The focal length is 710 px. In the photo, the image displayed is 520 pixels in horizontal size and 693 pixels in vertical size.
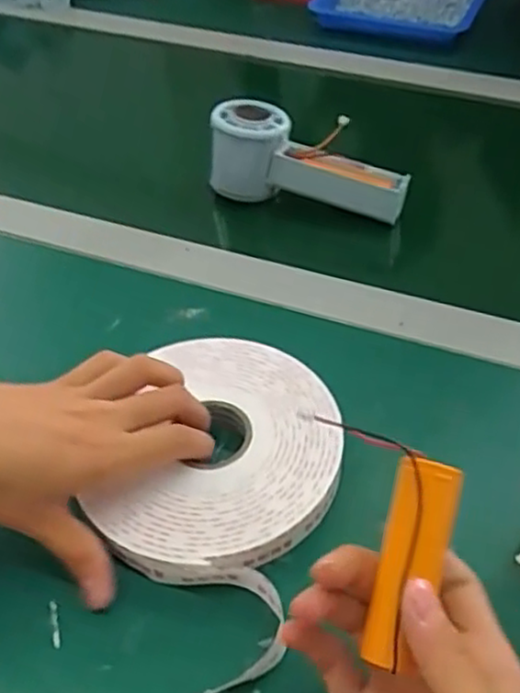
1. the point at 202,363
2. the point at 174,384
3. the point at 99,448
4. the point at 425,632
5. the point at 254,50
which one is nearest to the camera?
the point at 425,632

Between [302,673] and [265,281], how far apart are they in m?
0.254

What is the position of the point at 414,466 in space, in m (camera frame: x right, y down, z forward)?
(0.055, 0.043, 0.251)

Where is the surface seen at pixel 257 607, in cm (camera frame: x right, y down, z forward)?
(-0.1, 11.7, 31.9)

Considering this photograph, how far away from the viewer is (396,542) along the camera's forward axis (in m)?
0.259

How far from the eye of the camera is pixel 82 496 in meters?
0.336

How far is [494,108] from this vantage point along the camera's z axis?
656mm

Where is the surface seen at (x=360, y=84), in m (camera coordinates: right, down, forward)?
(0.100, -0.260, 0.695)

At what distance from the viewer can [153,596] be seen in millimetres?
324

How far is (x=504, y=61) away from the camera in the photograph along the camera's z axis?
0.678 metres

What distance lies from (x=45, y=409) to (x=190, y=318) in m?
0.148

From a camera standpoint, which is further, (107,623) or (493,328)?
(493,328)

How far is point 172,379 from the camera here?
13.85 inches

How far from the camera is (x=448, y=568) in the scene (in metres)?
0.266

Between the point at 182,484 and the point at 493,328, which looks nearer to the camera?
the point at 182,484

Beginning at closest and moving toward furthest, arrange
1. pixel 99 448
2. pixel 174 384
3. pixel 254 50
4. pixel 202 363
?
pixel 99 448, pixel 174 384, pixel 202 363, pixel 254 50

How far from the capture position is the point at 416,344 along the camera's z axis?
0.429 meters

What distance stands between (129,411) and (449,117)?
498 mm

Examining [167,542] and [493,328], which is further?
[493,328]

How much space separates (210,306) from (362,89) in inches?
14.13

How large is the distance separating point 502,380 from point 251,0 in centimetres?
60.9

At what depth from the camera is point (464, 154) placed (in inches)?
27.69

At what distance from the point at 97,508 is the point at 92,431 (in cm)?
4.2
